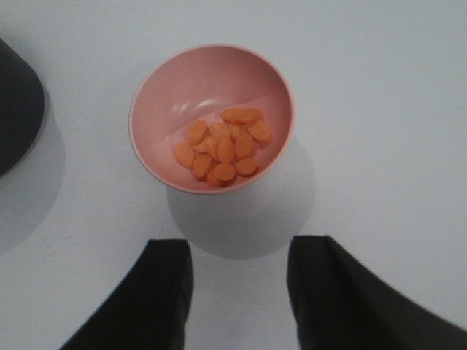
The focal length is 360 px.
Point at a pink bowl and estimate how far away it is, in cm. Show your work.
Pixel: (208, 79)
Opposite edges: (129, 128), (293, 110)
Apparent size = √((293 - 129)² + (128 - 110)²) = 165 px
True size ≈ 14.0 cm
Depth = focal length · true size / apparent size = 360 · 14.0 / 165 = 30.5 cm
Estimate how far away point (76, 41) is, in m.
0.411
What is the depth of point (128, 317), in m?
0.078
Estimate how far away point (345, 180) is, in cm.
32.3
